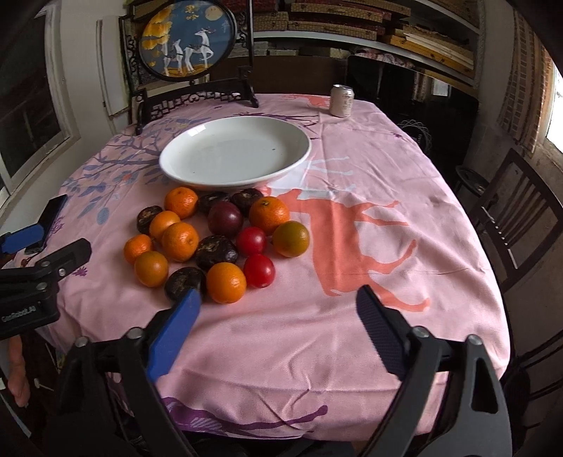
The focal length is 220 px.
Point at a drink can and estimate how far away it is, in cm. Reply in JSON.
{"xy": [341, 94], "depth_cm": 48.2}
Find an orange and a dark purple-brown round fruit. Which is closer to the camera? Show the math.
Orange: pixel (225, 284), depth ≈ 17.0 cm
Dark purple-brown round fruit: pixel (225, 219), depth ≈ 22.0 cm
Comparison: 17.0 < 22.0
Answer: orange
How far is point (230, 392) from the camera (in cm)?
12.5
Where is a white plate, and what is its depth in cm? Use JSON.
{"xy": [241, 151], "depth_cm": 36.4}
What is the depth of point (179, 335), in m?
0.08
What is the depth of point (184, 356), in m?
0.14
